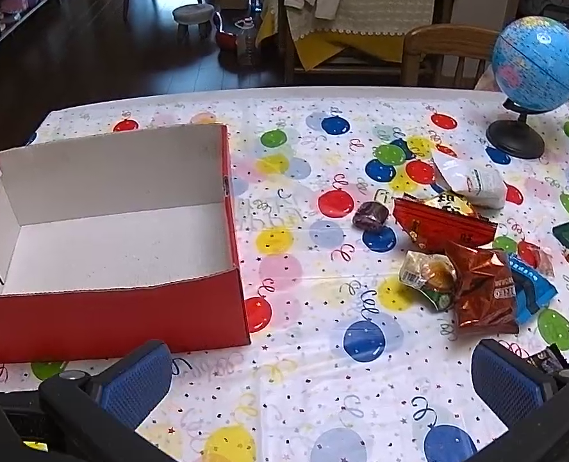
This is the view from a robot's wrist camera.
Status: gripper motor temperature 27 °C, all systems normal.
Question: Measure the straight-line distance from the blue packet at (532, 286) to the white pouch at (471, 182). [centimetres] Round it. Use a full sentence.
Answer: Measured point to point, the blue packet at (532, 286) and the white pouch at (471, 182) are 14 cm apart.

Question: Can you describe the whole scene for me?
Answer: A table is covered with a white cloth printed with colorful balloons and streamers. An open, empty red box with a pale interior sits on the left, while a group of shiny packets in several colors lies on the right near a small globe. Two blue-padded gripper fingers reach in from the bottom, and a dark floor and a wooden chair are visible behind the table.

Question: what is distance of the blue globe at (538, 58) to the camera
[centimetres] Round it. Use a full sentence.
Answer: The range from the camera to the blue globe at (538, 58) is 54 cm.

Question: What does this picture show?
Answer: It shows a gripper over a balloon-patterned tablecloth with an empty red box, a pile of colorful packets and a small globe.

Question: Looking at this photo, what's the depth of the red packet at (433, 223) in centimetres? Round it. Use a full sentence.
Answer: The camera sees the red packet at (433, 223) at a depth of 47 cm.

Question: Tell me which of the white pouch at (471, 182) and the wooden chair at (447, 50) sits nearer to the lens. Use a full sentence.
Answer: Measured from the camera, the closer of the white pouch at (471, 182) and the wooden chair at (447, 50) is the white pouch.

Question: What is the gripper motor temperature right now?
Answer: 27 °C

